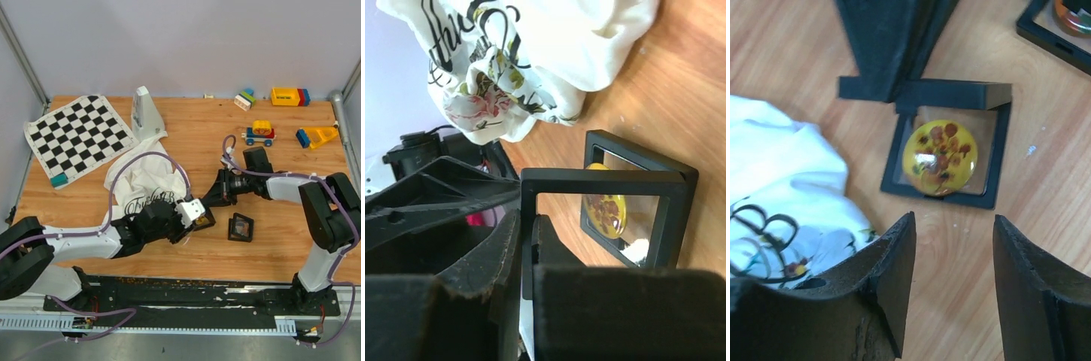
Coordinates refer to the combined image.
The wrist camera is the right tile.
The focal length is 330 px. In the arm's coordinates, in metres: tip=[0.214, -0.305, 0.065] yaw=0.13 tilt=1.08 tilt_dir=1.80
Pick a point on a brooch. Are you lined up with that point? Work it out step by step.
Brooch: pixel (940, 158)
Spot straight below the gripper: (969, 227)
Offset right in the image ≈ -0.013 m
Offset up in the image ≈ 0.036 m
Image right, in the arm's axes = (cos(yaw), sin(yaw)) = (cos(0.13), sin(0.13)) = (0.992, 0.130)
Image up, in the arm's axes = (-sin(yaw), cos(yaw)) = (-0.130, 0.992)
Move = offset right × image right + offset up × image up = -0.013 × (0.992, 0.130) + 0.036 × (-0.130, 0.992) = (-0.018, 0.034) m
Goal = tip + move = (0.214, -0.305) + (-0.018, 0.034) = (0.196, -0.271) m
Distance to move = √((-0.018)² + 0.034²) = 0.038 m
Lined up (within 0.02 m)? 0.038 ≥ 0.02, so no
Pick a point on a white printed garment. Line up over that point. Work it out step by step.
White printed garment: pixel (731, 158)
Spot straight below the gripper: (969, 227)
Offset right in the image ≈ -0.141 m
Offset up in the image ≈ 0.038 m
Image right, in the arm's axes = (cos(yaw), sin(yaw)) = (cos(0.13), sin(0.13)) = (0.992, 0.130)
Image up, in the arm's axes = (-sin(yaw), cos(yaw)) = (-0.130, 0.992)
Move = offset right × image right + offset up × image up = -0.141 × (0.992, 0.130) + 0.038 × (-0.130, 0.992) = (-0.145, 0.019) m
Goal = tip + move = (0.214, -0.305) + (-0.145, 0.019) = (0.069, -0.286) m
Distance to move = √((-0.145)² + 0.019²) = 0.146 m
Lined up to begin with (within 0.02 m)? 0.146 ≥ 0.02, so no
